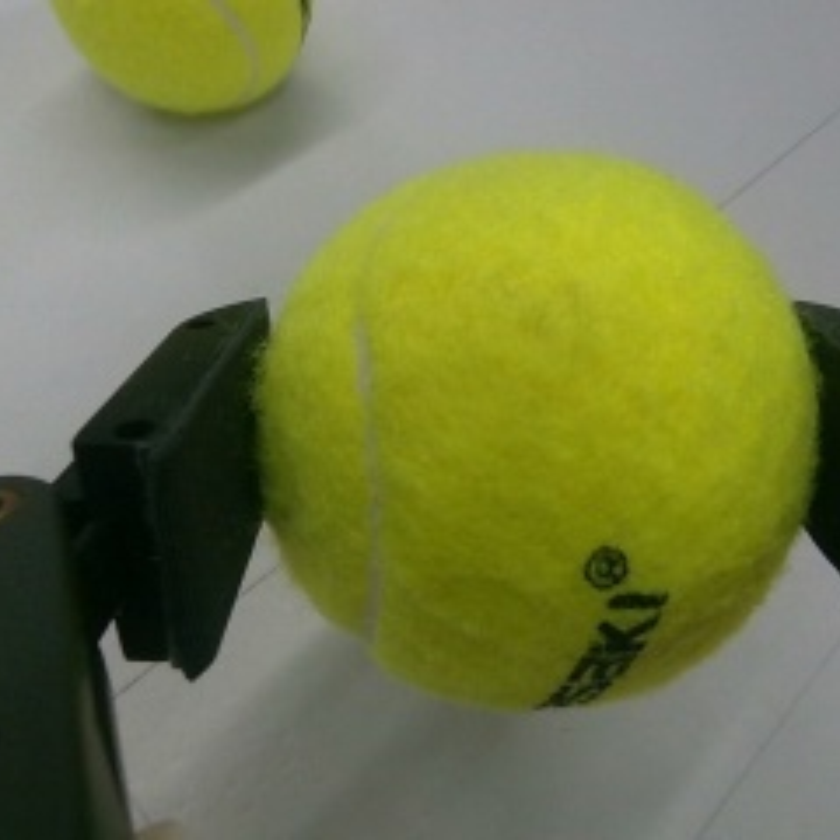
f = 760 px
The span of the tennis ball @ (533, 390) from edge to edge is 6.7 centimetres.
